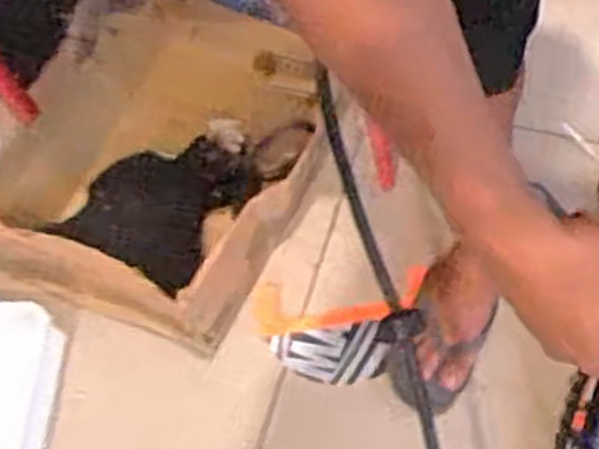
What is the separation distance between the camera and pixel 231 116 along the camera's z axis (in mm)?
1237

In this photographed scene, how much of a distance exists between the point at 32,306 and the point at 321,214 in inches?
13.82

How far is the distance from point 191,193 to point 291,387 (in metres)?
0.294

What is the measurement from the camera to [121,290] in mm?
1141

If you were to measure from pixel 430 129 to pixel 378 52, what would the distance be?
45 mm

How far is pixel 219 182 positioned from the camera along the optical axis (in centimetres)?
121.8

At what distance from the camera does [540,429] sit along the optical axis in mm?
1006

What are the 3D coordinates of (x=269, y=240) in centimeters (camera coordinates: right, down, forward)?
(-2.9, 2.0, 114.7)

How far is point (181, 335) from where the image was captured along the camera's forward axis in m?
1.120

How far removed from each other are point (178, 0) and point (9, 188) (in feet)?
1.045

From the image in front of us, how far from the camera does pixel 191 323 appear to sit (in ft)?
3.472

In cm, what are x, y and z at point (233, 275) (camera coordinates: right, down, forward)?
(-6.9, 6.0, 108.6)

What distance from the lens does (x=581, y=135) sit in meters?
1.156

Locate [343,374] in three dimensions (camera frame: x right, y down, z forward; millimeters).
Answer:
(58, 184, 1091)

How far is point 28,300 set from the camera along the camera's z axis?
3.709ft

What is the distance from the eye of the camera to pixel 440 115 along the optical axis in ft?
1.373
